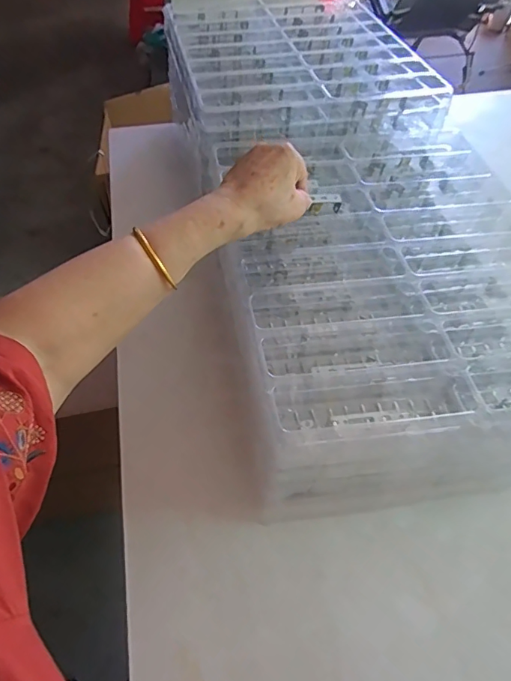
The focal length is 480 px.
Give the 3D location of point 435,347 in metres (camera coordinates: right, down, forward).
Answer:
(0.167, 0.007, 0.474)

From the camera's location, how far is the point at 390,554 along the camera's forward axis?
0.48m

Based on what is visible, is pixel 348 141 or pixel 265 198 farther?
pixel 348 141

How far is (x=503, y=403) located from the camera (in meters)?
0.44

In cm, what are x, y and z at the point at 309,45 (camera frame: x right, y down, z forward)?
(8.5, -48.5, 81.3)

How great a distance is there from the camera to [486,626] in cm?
45.3

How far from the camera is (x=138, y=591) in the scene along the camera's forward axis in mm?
442

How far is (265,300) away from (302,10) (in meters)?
0.71

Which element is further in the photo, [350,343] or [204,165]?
[204,165]

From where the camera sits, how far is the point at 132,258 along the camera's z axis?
395 mm

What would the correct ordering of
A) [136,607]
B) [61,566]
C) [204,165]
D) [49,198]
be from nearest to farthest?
[136,607] < [204,165] < [61,566] < [49,198]

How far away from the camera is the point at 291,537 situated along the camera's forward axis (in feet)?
1.60

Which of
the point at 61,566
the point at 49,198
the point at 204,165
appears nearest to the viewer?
the point at 204,165

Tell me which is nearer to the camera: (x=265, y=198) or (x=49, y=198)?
(x=265, y=198)

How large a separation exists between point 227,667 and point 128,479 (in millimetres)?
201

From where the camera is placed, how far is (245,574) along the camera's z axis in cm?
46.0

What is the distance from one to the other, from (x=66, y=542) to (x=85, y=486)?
12.9 cm

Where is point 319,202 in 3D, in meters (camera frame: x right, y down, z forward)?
(0.069, -0.154, 0.553)

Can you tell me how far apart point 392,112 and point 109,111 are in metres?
1.51

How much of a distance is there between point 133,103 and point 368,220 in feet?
5.36

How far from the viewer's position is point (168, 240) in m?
0.41

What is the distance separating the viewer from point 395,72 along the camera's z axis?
0.75 meters

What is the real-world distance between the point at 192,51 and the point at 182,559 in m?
0.75
